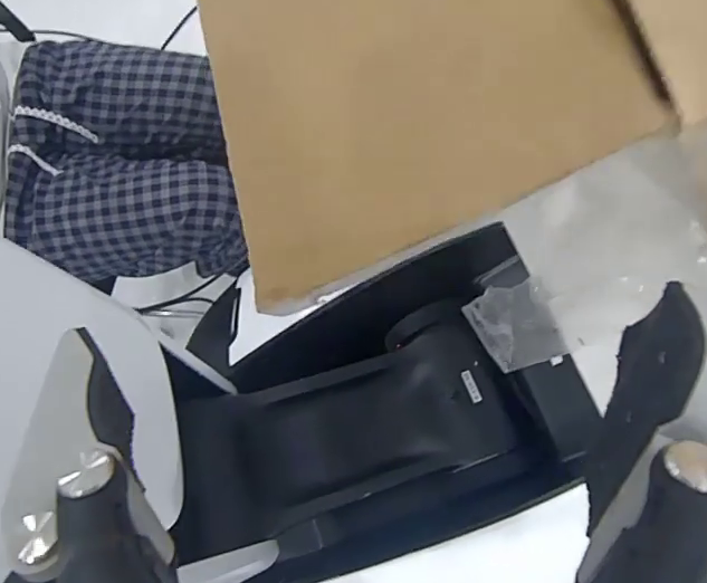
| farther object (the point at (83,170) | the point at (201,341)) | the point at (201,341) |
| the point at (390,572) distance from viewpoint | 23.3 inches |
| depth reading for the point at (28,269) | 11.1 inches |
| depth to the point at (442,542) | 22.0 inches |
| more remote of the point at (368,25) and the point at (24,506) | the point at (368,25) |
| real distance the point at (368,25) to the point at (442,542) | 21.3 inches |
